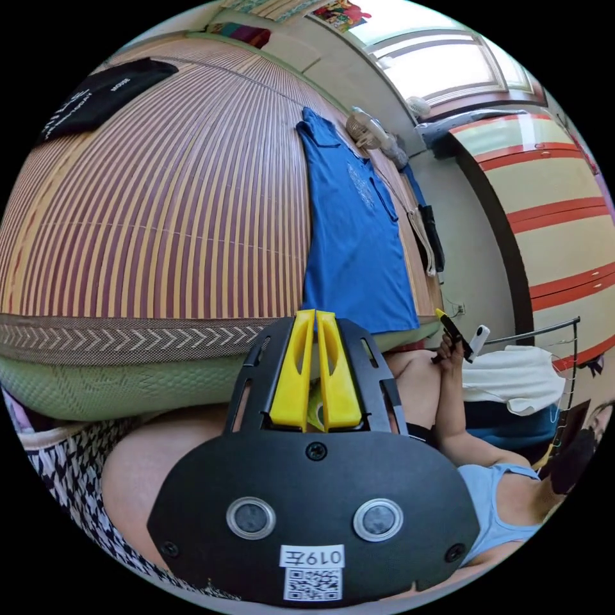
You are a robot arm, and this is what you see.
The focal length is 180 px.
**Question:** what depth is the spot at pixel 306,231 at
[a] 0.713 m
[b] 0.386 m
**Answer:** b

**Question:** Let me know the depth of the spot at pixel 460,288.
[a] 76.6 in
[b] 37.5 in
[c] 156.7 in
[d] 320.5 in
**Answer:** a

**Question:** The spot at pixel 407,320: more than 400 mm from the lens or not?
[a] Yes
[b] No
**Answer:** a

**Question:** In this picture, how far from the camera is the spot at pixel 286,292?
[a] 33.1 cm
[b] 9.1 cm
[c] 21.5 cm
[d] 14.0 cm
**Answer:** a

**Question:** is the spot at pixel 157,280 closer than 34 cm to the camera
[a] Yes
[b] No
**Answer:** a

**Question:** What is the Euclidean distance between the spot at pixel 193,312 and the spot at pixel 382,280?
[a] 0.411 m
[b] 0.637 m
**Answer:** b

